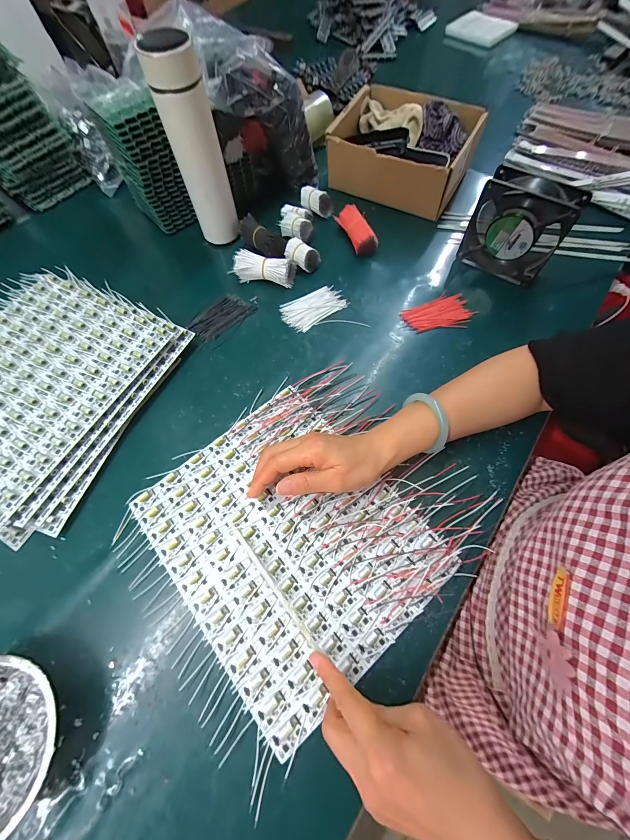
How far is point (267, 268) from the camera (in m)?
0.471
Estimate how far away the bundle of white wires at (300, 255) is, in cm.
49.7
